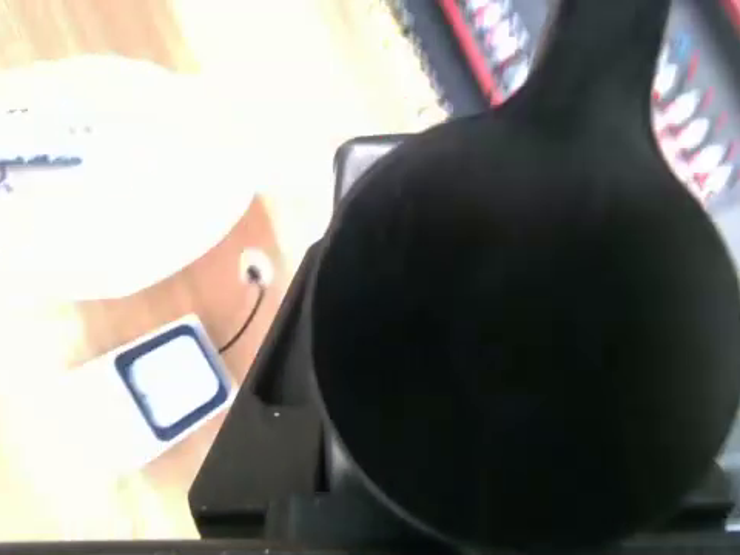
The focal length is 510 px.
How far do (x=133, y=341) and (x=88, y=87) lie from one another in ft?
0.849

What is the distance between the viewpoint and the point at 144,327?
47.7cm

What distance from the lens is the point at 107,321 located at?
448mm

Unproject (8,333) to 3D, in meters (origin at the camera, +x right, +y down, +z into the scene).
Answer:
(-0.273, 0.043, 0.383)

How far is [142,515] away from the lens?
16.68 inches

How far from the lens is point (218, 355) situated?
54.2 centimetres

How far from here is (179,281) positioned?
0.535m

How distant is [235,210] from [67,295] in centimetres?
23.7

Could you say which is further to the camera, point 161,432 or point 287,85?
point 287,85

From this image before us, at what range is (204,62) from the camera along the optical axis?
2.282ft

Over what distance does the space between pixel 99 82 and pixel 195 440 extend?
1.210 feet

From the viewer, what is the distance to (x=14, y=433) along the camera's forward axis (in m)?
0.365

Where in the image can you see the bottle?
[526, 309]

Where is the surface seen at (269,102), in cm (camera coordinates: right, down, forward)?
(-13.2, -23.0, 66.2)

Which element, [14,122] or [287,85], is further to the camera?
[287,85]

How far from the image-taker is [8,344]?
1.247 feet

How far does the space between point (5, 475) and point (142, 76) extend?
15.33 inches

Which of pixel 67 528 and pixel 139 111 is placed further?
pixel 139 111
